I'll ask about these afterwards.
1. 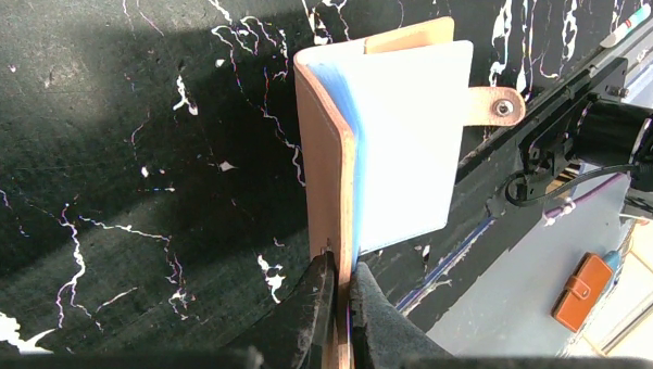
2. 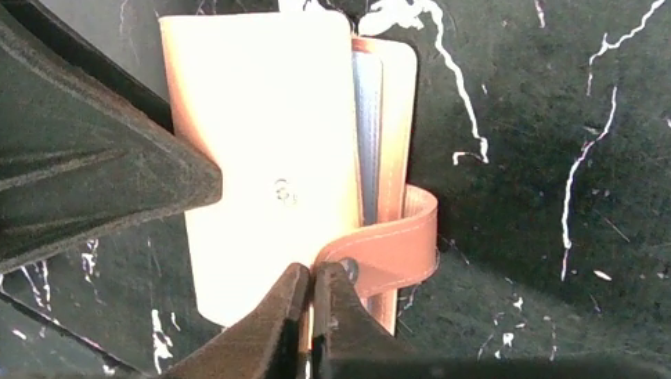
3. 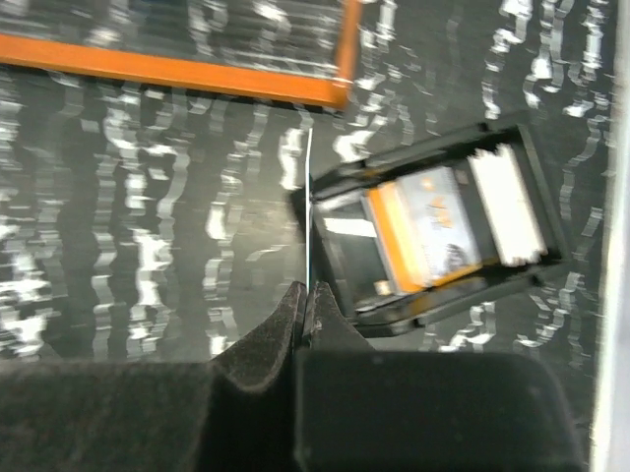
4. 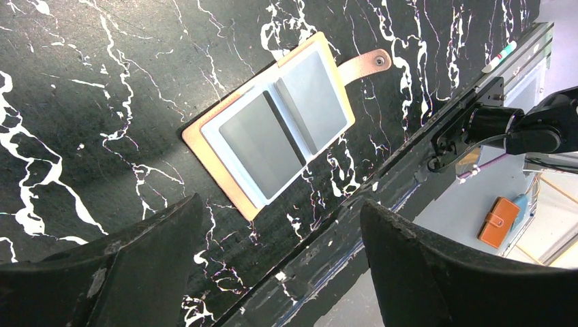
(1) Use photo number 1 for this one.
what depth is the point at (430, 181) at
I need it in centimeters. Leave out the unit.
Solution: 21.3
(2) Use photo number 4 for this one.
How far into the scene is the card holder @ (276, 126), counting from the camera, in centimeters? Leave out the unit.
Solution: 26.0
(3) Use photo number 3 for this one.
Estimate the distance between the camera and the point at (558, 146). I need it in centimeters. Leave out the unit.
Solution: 37.3
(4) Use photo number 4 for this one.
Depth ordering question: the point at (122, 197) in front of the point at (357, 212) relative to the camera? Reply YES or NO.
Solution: YES.
